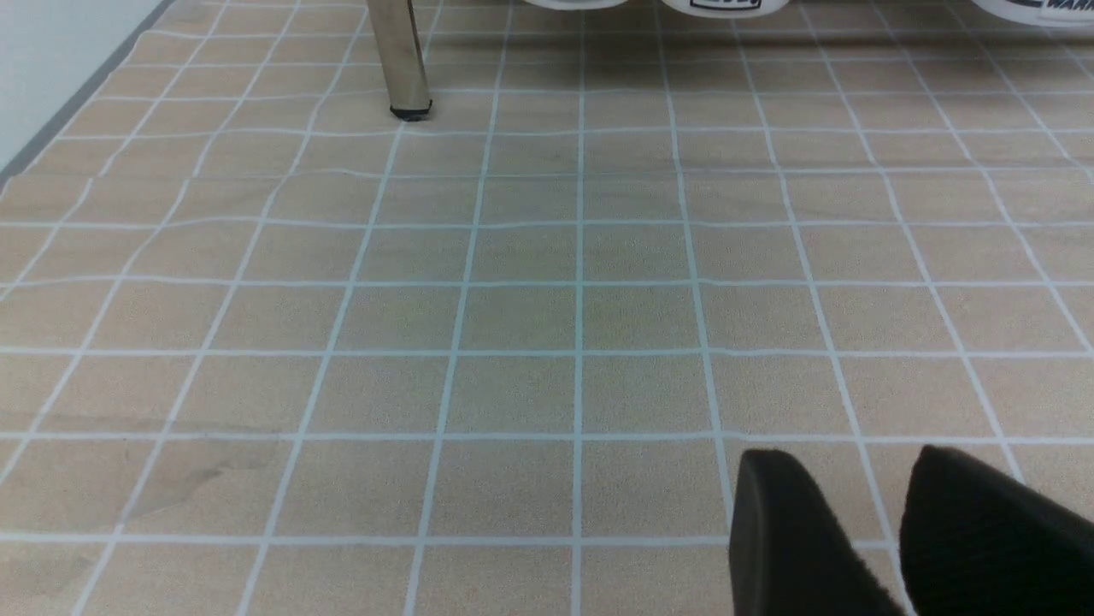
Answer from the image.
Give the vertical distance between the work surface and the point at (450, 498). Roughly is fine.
About 0 mm
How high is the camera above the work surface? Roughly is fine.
About 215 mm
